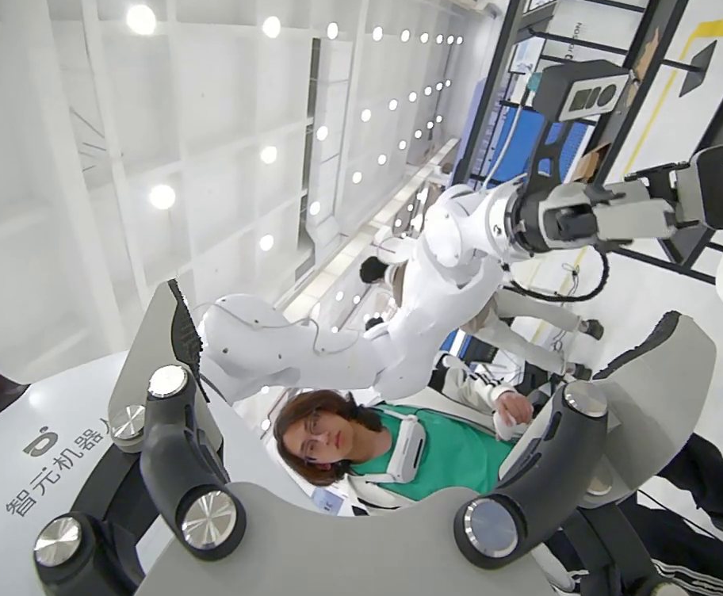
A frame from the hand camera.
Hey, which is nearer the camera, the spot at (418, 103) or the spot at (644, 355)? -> the spot at (644, 355)
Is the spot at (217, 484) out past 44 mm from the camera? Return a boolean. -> true
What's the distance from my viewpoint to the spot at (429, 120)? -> roughly 6021 mm
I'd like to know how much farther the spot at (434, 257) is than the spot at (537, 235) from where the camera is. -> roughly 159 mm
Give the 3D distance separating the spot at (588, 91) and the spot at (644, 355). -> roughly 275 mm
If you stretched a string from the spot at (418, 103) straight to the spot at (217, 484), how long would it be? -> roughly 6619 mm
